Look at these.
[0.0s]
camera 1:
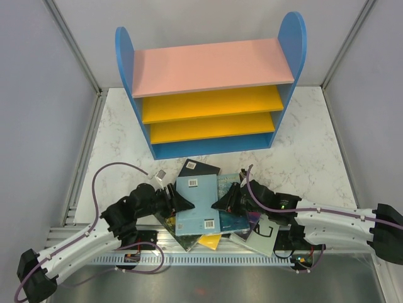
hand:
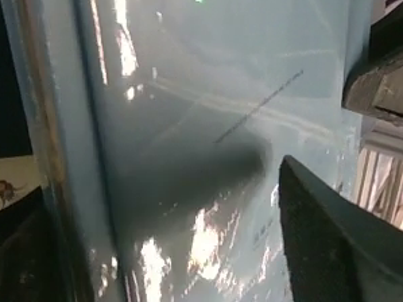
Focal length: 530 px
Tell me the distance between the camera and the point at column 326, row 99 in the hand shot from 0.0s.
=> Close to 187 millimeters.
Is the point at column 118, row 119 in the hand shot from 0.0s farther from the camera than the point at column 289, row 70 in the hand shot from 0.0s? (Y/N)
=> N
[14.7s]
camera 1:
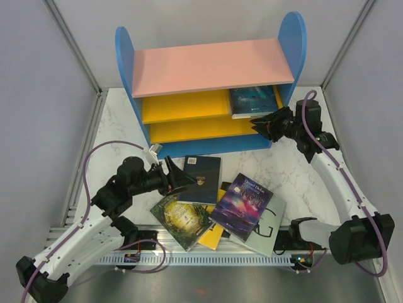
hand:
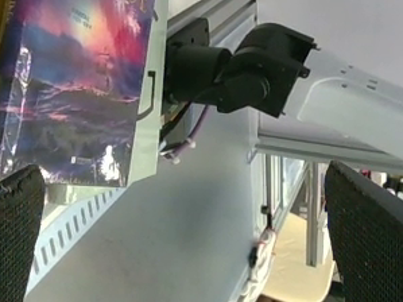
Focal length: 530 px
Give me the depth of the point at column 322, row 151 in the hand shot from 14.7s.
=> The depth is 885 millimeters.
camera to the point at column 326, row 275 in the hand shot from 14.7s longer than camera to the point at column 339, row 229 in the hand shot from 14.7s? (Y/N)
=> Y
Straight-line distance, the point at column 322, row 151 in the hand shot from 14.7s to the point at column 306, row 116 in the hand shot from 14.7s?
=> Somewhere around 397 millimeters.
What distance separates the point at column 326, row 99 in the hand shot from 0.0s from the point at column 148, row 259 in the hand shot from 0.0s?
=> Around 98 millimeters, point to point.
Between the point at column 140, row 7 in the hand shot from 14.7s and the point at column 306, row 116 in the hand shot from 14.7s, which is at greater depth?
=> That's the point at column 306, row 116 in the hand shot from 14.7s.
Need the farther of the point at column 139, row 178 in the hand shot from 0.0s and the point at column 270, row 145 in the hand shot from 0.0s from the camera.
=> It's the point at column 270, row 145 in the hand shot from 0.0s.
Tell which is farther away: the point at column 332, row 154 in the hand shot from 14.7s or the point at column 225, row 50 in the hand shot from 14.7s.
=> The point at column 332, row 154 in the hand shot from 14.7s is further.
